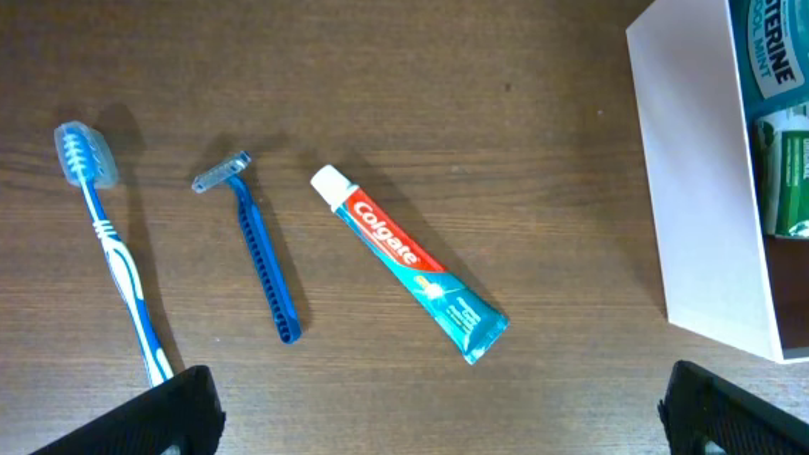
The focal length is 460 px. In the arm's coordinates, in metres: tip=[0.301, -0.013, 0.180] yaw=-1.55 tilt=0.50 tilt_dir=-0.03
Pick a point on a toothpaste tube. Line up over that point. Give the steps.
Toothpaste tube: pixel (471, 323)
Where the gripper would land: (436, 296)
Error right in the picture ≈ 0.022 m
Error up in the picture ≈ -0.016 m
Picture right, in the arm's axes = (cos(yaw), sin(yaw)) = (cos(-1.55), sin(-1.55)) = (0.021, -1.000)
Picture up, in the arm's axes = (-sin(yaw), cos(yaw)) = (1.000, 0.021)
Move = error right · picture right + error up · picture up = 0.022 · (0.021, -1.000) + (-0.016) · (1.000, 0.021) = (-0.016, -0.022) m
Target = tip + move = (0.301, -0.013) + (-0.016, -0.022) = (0.285, -0.035) m
Distance to move = √((-0.016)² + (-0.022)²) = 0.027 m
Lined up before the move (within 0.02 m)? 0.027 ≥ 0.02, so no
